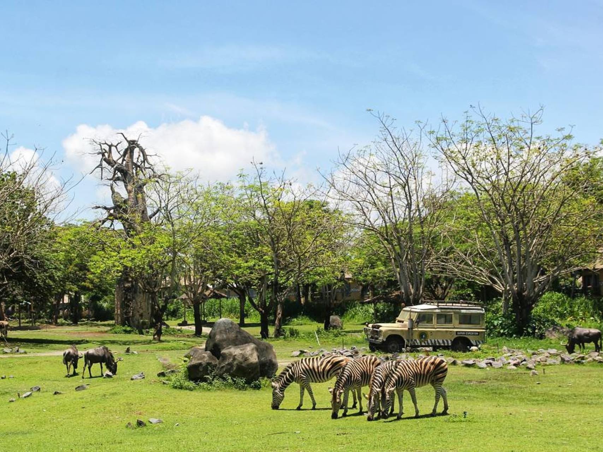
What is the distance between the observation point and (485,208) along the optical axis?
122 feet

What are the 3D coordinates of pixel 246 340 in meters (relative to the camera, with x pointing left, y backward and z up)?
(1.54, -19.41, -3.22)

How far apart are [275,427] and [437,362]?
129 inches

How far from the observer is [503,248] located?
1501 inches

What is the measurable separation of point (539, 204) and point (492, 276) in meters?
6.16

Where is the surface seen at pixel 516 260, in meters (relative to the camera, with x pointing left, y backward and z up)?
(-10.14, -32.77, -1.64)

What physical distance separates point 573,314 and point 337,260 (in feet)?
49.0

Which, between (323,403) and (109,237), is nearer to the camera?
(323,403)

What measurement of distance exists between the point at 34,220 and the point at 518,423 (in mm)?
28659

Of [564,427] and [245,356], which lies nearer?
[564,427]

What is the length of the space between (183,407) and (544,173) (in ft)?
76.9

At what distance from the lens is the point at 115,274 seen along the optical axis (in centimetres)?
3798

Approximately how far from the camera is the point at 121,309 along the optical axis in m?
50.4

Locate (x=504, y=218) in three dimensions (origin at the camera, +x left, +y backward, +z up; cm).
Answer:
(-973, -3336, 38)

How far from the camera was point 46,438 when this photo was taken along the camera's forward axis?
11.9 meters

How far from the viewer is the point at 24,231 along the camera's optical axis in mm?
34071

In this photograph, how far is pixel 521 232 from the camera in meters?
35.1

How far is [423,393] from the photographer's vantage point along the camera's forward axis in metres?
16.8

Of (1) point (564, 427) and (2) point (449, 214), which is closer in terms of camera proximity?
(1) point (564, 427)

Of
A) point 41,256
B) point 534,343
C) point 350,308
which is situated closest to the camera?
point 534,343

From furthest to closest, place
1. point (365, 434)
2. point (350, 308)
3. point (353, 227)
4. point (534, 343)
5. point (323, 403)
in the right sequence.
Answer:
point (350, 308)
point (353, 227)
point (534, 343)
point (323, 403)
point (365, 434)

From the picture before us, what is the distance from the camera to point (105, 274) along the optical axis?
40033 millimetres

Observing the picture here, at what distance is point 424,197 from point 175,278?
15.2 meters
